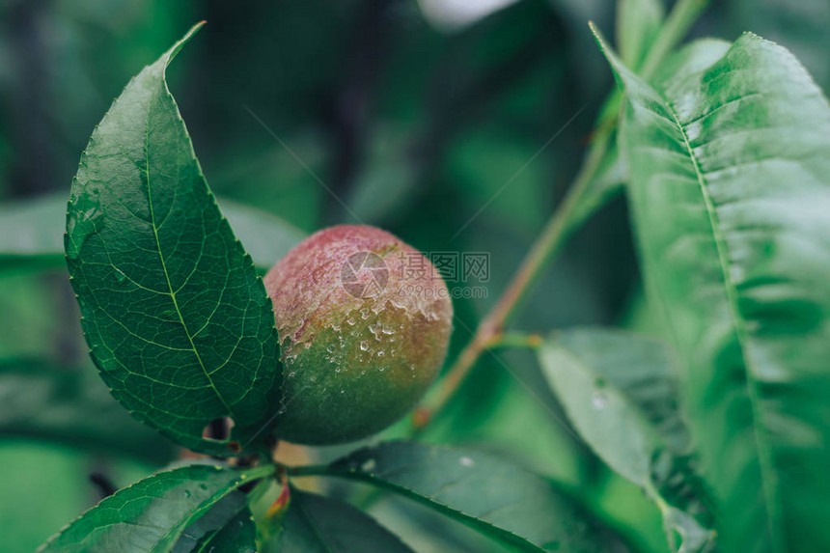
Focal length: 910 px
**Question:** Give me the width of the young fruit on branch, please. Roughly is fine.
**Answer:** ~3 centimetres

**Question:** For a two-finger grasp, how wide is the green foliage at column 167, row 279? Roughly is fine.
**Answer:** ~3 centimetres

